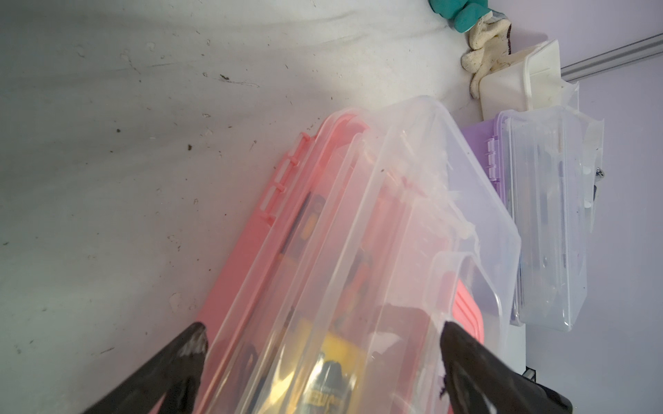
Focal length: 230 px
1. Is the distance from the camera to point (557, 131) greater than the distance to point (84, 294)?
Yes
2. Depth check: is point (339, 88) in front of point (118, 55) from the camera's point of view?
No
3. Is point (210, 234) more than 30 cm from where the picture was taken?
No
